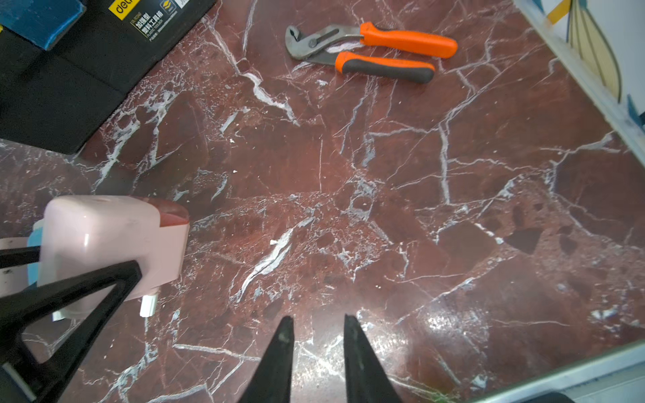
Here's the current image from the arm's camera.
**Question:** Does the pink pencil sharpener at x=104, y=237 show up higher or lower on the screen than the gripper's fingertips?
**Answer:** higher

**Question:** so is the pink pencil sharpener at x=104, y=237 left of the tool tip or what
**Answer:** yes

